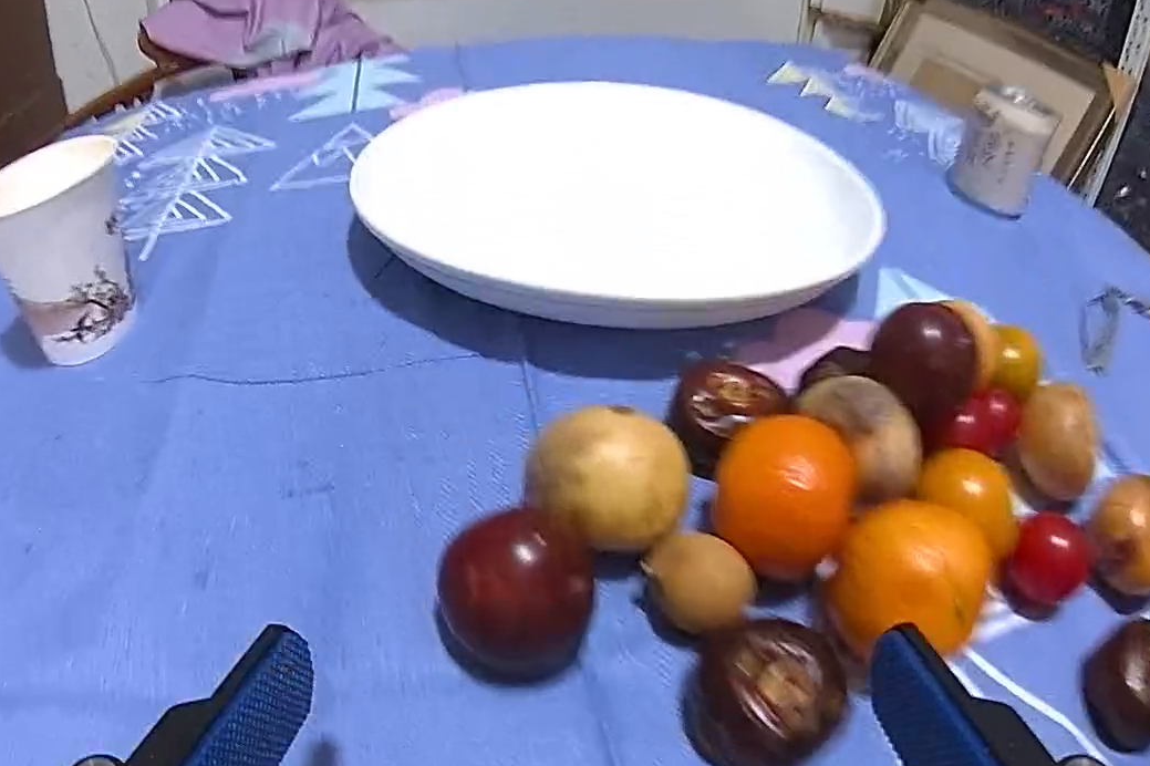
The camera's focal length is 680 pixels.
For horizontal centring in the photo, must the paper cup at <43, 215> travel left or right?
right
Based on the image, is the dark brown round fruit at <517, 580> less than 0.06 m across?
yep
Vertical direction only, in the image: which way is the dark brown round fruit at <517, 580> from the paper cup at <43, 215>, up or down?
down
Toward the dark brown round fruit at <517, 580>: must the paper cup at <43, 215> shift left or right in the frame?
right
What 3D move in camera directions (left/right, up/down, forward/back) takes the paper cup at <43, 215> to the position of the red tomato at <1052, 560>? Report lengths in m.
right: 0.35, down: 0.12 and back: 0.01
